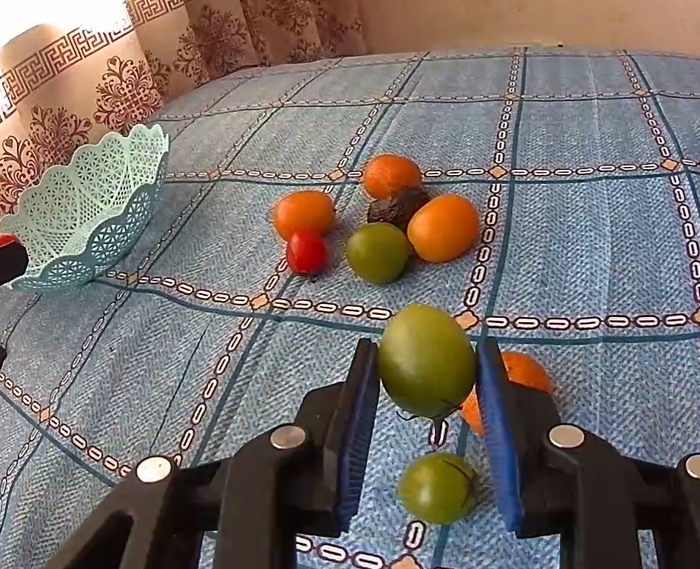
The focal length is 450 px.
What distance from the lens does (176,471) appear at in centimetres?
7.6

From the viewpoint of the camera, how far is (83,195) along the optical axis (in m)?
0.43

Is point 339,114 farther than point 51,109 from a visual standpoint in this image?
No

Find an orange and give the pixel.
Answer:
(522, 373)

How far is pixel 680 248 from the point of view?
209 mm

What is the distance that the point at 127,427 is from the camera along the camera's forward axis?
0.24 m

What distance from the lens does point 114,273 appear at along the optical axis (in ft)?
1.13

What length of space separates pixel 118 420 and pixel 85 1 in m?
0.59

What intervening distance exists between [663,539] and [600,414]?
12.5 cm

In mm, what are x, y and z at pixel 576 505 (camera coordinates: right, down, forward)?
(36, 38, 62)

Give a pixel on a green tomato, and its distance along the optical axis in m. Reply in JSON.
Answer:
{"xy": [427, 359], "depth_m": 0.115}

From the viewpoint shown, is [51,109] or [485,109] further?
[51,109]

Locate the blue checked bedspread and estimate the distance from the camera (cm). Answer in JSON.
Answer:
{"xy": [651, 266], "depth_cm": 21.1}

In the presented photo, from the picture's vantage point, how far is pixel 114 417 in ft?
0.81

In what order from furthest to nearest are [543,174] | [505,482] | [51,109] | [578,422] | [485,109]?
1. [51,109]
2. [485,109]
3. [543,174]
4. [578,422]
5. [505,482]

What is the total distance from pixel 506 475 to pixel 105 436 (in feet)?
0.83

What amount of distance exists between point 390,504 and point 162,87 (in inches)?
29.47

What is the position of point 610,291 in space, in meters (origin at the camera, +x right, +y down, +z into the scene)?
(0.136, 0.006, 0.210)

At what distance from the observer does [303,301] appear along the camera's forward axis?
0.27 m

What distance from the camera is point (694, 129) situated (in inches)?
10.32
